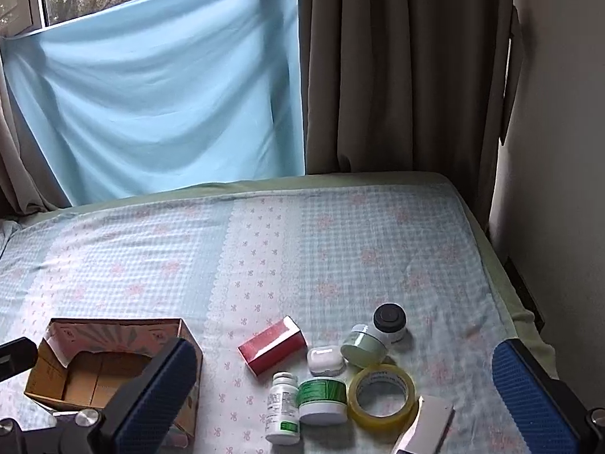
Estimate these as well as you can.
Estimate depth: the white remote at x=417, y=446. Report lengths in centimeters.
about 43.3 cm
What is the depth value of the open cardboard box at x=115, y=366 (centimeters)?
about 53.0 cm
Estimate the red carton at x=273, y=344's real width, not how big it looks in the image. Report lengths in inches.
about 2.3 in
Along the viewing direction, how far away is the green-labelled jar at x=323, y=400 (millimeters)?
about 457 mm
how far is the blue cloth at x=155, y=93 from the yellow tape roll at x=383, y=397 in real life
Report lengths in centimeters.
about 109.9 cm
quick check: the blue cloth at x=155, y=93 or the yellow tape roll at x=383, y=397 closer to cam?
the yellow tape roll
